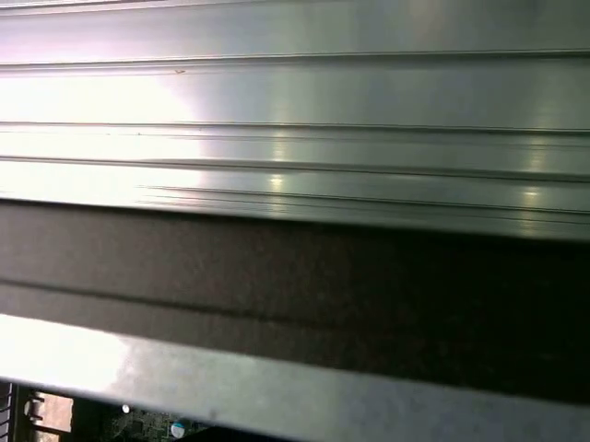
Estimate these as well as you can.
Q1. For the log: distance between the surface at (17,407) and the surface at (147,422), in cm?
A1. ~6.1 cm

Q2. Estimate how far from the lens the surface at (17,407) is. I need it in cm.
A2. 17.4 cm from the camera.

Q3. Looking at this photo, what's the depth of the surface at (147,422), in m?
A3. Roughly 0.198 m.

